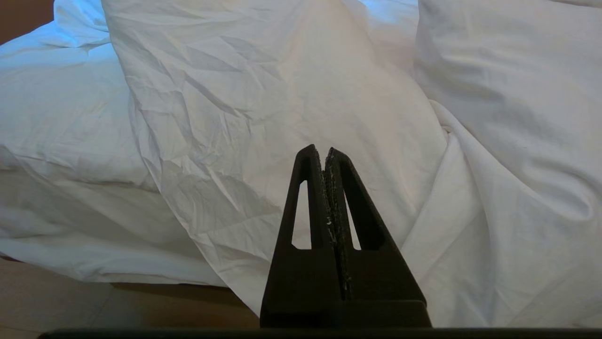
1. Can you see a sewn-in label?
No.
2. Say the depth of the floor seen at (71, 302). Answer in cm. Round it.
The camera is separated from the floor seen at (71, 302) by 79 centimeters.
3. In this picture, how far from the camera is the spot at (297, 144)? Answer in cm. Round it.
The estimated depth of the spot at (297, 144) from the camera is 29 centimeters.
4. What distance is the spot at (400, 155) from the camera at? Answer in cm. Round it.
In camera coordinates, the spot at (400, 155) has a depth of 28 centimeters.
